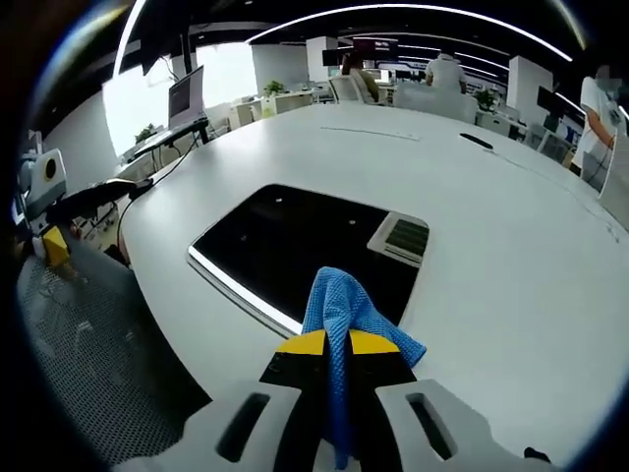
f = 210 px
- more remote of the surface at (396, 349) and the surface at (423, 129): the surface at (423, 129)
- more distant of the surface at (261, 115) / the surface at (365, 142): the surface at (261, 115)
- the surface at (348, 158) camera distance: 0.352 m
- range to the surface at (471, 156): 0.365 m
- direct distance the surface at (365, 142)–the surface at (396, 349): 0.437 m
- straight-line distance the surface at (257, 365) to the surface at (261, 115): 4.702 m
